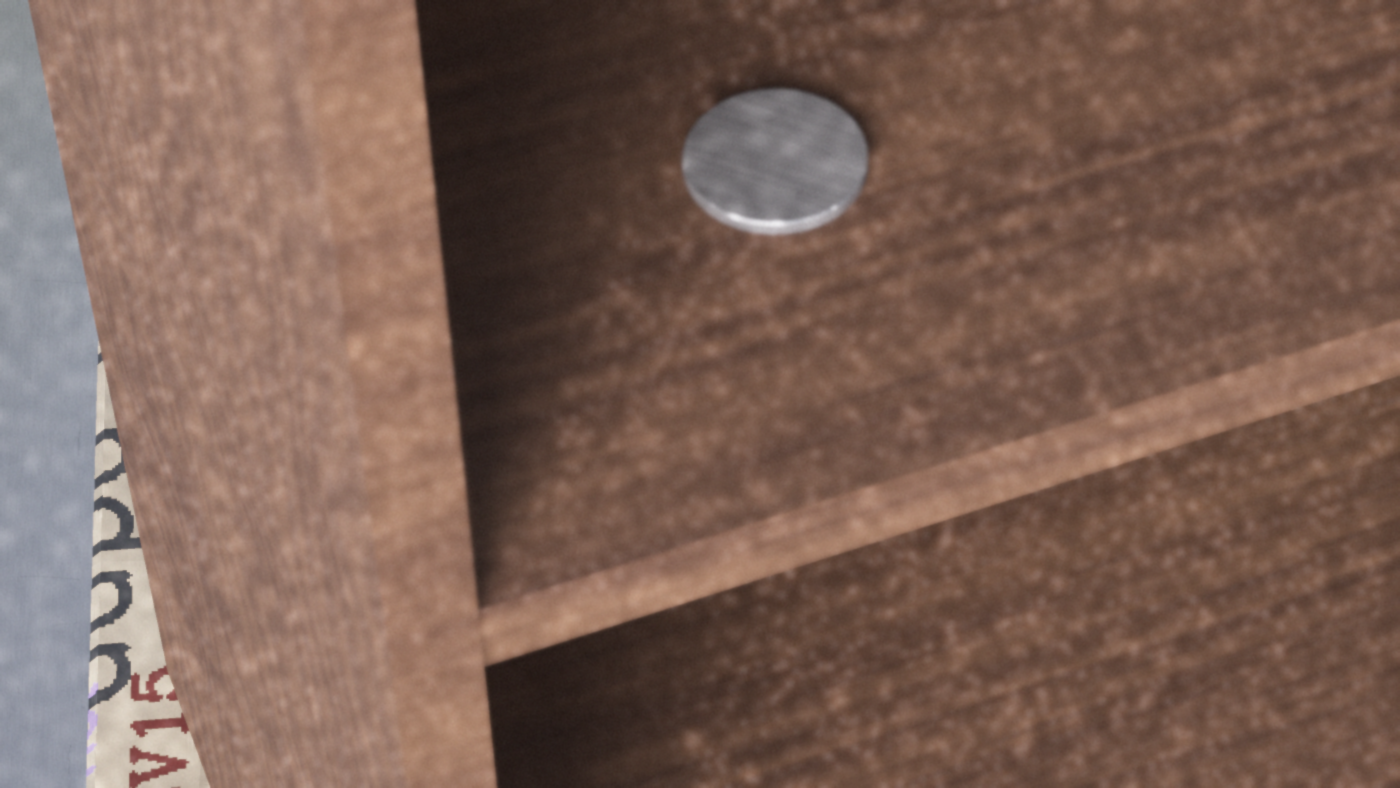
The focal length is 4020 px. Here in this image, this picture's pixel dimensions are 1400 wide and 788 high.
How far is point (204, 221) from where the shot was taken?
1.661 ft

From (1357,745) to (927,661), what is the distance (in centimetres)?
6.6

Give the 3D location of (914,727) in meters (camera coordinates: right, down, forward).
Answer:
(0.032, 0.051, 0.609)

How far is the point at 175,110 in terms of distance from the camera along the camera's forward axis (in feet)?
1.644

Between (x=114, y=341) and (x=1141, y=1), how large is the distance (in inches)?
9.29

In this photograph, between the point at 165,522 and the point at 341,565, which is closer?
the point at 341,565

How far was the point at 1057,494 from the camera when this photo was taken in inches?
25.10

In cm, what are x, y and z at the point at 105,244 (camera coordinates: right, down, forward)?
(-9.6, -2.4, 65.1)

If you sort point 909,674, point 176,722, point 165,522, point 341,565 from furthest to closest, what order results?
1. point 176,722
2. point 165,522
3. point 909,674
4. point 341,565

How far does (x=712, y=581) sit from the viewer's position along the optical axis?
47.0 centimetres

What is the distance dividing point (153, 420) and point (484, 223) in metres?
0.179

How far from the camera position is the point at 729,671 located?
61.7 cm

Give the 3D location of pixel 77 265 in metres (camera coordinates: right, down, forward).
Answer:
(-0.294, -0.061, 1.901)

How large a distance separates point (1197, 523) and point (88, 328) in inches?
50.99

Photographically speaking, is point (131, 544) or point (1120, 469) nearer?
point (1120, 469)

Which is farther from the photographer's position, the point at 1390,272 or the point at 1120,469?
the point at 1120,469

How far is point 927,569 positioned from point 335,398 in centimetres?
20.8

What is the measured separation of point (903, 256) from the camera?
1.610ft

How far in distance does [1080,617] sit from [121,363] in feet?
0.577

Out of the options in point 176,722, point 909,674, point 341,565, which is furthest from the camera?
point 176,722

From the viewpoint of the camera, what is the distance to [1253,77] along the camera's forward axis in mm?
509

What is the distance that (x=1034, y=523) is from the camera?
634 millimetres

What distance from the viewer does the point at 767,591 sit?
0.627 meters
